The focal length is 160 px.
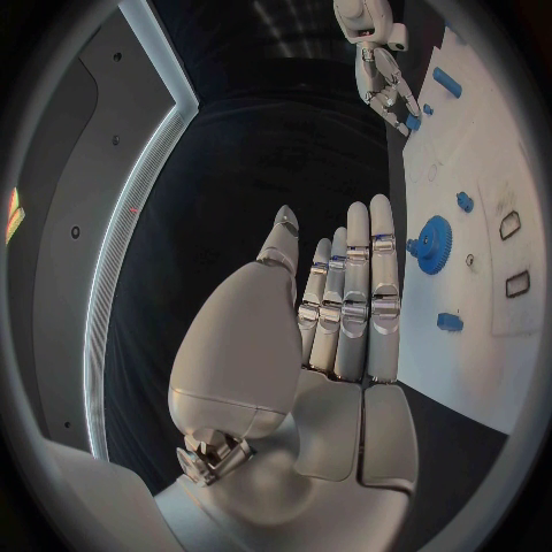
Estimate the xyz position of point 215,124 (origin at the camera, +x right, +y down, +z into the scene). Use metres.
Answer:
(-0.466, -0.893, 0.891)

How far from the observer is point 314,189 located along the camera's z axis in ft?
1.915

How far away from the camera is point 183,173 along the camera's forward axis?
83.3 centimetres

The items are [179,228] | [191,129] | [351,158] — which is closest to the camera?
[351,158]

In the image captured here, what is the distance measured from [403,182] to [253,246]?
501 mm

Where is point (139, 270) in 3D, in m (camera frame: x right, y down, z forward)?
(-0.851, -0.027, 0.732)

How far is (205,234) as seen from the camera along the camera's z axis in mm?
654

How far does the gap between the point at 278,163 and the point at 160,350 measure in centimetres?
88.5

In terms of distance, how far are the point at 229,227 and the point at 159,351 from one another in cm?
57.1

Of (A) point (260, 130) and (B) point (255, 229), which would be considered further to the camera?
(A) point (260, 130)

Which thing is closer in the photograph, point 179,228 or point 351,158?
point 351,158

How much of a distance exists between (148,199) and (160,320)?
82.6cm

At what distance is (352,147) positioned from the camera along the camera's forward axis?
0.589m

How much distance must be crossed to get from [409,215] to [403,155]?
15.7 centimetres

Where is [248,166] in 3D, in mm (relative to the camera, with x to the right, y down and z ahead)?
(-147, -431, 690)

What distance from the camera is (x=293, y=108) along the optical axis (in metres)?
0.738

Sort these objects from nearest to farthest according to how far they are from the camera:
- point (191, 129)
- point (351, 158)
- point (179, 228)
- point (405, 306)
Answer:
point (405, 306), point (351, 158), point (179, 228), point (191, 129)

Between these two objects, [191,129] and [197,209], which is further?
[191,129]

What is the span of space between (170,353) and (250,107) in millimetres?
1289

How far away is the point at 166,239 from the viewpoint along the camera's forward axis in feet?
2.362

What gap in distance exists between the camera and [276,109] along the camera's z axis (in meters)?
0.767

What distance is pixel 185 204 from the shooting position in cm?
74.3

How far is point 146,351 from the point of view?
0.588m
